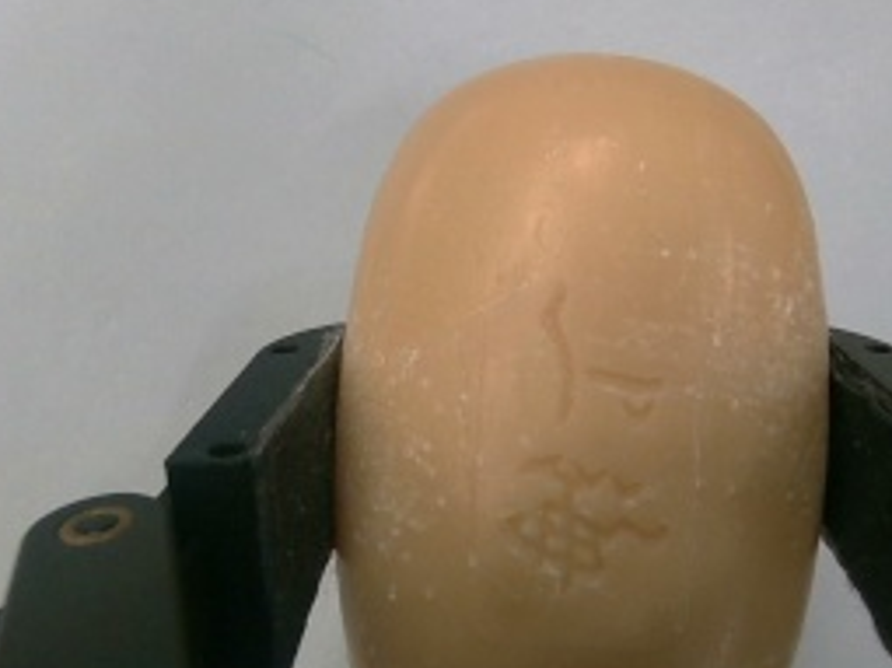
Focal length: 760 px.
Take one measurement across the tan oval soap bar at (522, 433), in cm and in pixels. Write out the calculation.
Physical size ~ 5.8 cm
Edge pixels: (339, 427), (825, 444)
Size in the image = sqrt((825 - 339)**2 + (444 - 427)**2) = 486 px
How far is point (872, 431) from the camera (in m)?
0.09
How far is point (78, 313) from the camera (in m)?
0.15
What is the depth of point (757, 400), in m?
0.08
